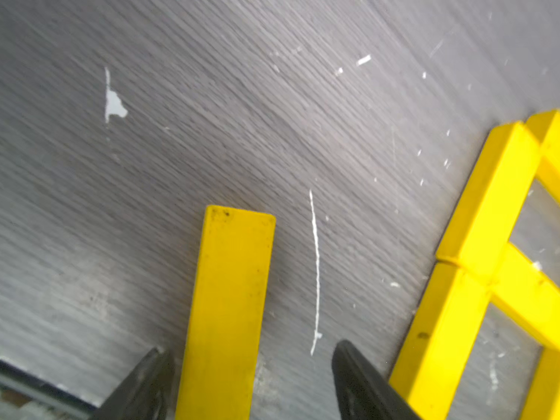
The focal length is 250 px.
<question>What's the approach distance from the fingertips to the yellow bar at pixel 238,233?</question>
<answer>approximately 2.1 centimetres</answer>
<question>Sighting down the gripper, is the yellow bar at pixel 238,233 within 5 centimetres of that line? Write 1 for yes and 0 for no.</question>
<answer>1</answer>
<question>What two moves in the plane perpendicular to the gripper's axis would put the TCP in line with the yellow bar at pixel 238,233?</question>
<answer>left: 0.3 centimetres, then up: 3.9 centimetres</answer>
